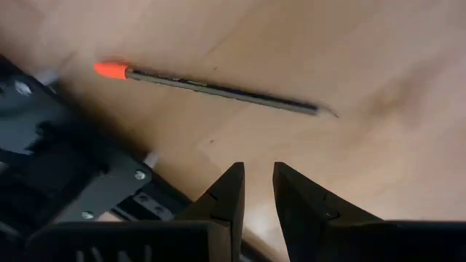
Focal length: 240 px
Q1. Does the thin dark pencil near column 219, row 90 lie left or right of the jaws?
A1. left

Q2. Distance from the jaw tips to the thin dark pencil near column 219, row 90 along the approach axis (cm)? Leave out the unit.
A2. 8.5

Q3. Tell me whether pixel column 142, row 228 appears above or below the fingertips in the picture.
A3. below

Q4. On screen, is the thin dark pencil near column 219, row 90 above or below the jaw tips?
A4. above

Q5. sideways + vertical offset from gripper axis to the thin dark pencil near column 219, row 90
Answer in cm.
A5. left 2.2, up 2.4

